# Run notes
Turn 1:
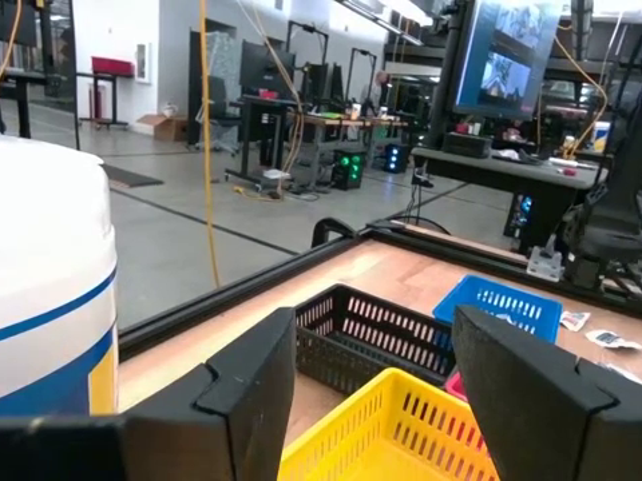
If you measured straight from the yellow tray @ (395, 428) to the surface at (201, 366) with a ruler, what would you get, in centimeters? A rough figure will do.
28

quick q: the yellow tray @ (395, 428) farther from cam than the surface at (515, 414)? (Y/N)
Y

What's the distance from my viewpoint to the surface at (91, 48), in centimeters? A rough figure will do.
486

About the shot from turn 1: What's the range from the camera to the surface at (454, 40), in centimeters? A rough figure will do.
106

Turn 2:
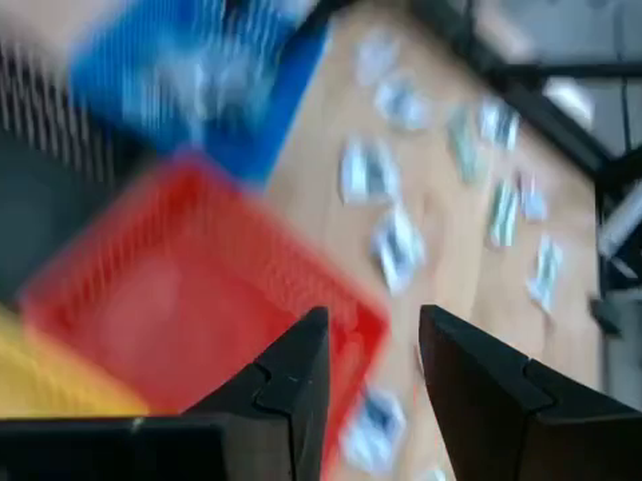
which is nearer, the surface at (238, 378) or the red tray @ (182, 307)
surface at (238, 378)

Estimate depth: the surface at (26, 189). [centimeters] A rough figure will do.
24

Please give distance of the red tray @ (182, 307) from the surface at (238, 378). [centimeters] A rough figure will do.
20

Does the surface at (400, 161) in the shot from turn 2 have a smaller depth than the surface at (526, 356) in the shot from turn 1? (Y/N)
N

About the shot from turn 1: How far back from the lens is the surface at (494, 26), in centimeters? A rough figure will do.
110

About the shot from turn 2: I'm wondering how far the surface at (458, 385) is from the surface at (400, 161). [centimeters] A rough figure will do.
34

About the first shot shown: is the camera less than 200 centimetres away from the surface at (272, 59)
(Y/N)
N

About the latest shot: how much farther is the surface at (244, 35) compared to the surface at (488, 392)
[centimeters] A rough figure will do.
26

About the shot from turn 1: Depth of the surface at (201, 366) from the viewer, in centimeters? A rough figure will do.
7

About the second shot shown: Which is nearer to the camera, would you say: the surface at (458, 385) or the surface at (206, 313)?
surface at (458, 385)

